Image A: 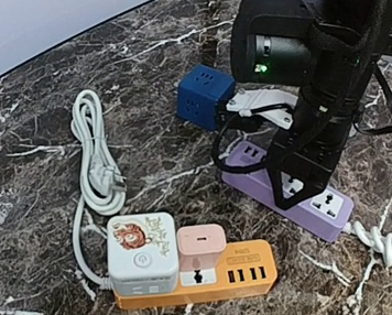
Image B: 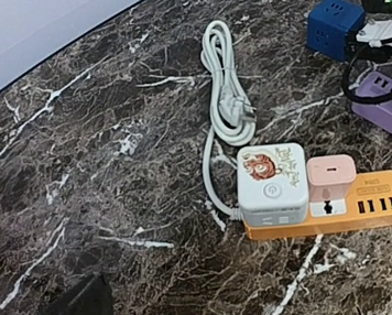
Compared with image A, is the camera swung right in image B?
no
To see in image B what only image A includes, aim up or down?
up
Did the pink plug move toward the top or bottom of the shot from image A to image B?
top
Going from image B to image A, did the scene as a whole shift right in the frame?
no
